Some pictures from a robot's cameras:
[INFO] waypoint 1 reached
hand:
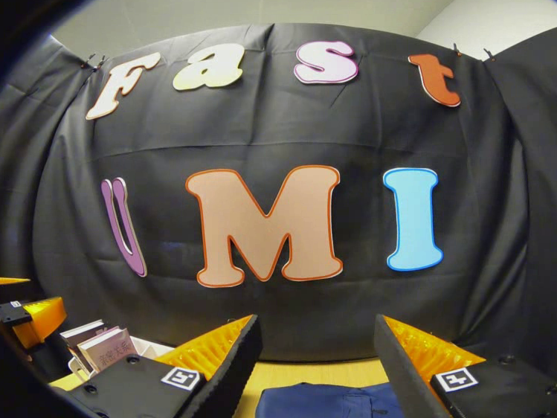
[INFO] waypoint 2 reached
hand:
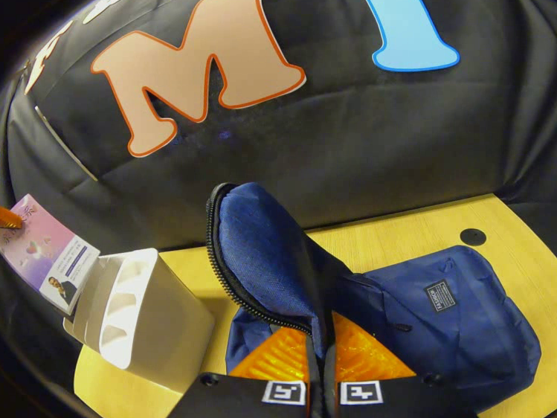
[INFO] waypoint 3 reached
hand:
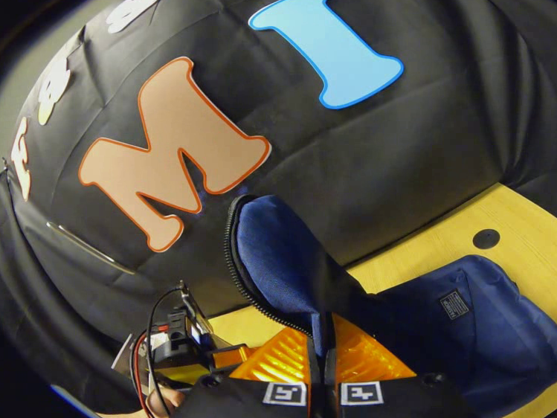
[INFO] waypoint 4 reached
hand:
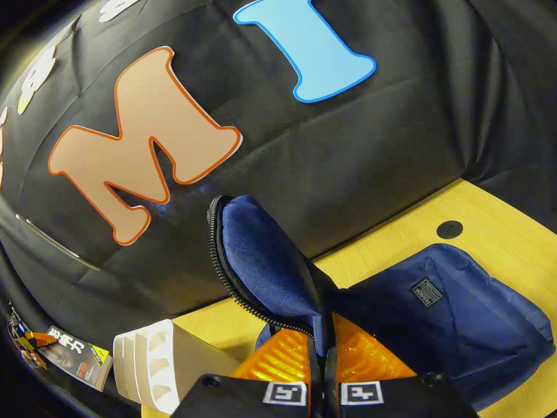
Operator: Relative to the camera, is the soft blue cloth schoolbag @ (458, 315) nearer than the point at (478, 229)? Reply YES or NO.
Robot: YES.
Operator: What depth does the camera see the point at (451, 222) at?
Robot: 397 millimeters.
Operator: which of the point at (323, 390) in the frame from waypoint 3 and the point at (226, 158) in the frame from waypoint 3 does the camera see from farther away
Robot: The point at (226, 158) in the frame from waypoint 3.
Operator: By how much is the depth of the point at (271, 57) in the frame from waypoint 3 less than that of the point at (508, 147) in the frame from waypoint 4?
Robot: 62 millimeters.
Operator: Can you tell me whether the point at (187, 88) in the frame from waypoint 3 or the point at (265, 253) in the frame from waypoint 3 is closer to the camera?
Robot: The point at (265, 253) in the frame from waypoint 3.
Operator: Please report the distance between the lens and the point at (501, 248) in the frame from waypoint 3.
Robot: 276 millimeters.
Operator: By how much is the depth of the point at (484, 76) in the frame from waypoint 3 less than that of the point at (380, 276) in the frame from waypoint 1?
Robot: 278 millimeters.
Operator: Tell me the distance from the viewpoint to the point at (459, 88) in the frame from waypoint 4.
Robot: 340 millimeters.
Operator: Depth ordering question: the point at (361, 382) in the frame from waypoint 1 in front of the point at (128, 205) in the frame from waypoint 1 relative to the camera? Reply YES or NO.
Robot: YES.
